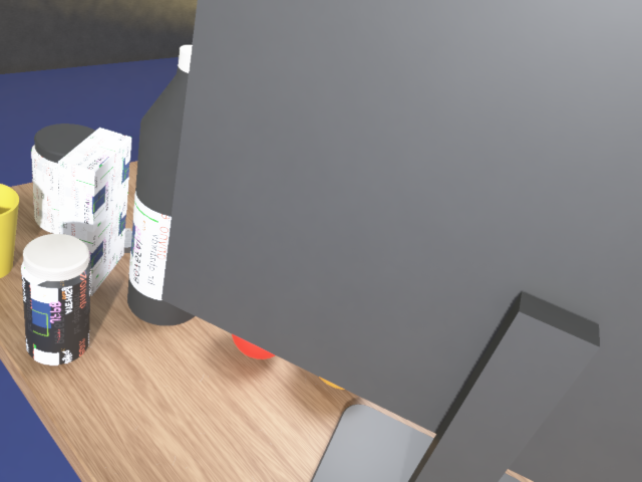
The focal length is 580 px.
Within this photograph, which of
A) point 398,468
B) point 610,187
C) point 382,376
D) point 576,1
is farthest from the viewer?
point 398,468

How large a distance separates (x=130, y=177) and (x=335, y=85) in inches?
23.46

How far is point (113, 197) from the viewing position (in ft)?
2.147

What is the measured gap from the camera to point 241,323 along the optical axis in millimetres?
524

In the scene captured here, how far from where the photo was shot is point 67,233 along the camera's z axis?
2.069 feet

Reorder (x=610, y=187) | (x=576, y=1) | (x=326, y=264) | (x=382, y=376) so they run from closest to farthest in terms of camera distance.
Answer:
(x=576, y=1)
(x=610, y=187)
(x=326, y=264)
(x=382, y=376)

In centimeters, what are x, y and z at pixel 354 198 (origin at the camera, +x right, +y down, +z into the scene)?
(2.4, -3.1, 42.0)

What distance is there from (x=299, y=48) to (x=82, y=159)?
1.037ft

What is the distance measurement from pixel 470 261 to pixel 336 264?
104 millimetres

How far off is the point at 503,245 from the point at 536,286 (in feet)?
0.125

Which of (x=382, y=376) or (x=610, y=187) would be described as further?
(x=382, y=376)

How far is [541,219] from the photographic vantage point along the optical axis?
0.377 metres

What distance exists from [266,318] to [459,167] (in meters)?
0.224

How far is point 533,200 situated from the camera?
14.67 inches

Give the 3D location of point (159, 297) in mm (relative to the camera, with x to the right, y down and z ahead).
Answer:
(-179, 63, 645)

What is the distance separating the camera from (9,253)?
0.658 meters

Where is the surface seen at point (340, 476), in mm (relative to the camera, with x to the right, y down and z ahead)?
(19, 228, 561)

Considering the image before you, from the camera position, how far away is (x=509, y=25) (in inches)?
12.98

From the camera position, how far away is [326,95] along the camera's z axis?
1.280 ft

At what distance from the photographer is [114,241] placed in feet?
2.302

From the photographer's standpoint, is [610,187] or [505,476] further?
[505,476]

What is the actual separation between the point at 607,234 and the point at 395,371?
0.202 metres
